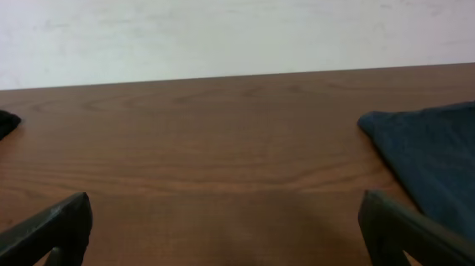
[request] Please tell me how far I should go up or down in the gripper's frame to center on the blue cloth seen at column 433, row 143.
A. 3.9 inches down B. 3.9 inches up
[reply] A
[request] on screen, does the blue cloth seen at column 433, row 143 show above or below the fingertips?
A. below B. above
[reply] B
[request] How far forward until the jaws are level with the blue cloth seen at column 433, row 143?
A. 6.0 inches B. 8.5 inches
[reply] B
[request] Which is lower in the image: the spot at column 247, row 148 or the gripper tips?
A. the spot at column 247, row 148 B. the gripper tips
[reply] B
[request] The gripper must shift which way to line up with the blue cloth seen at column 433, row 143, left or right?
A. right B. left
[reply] A
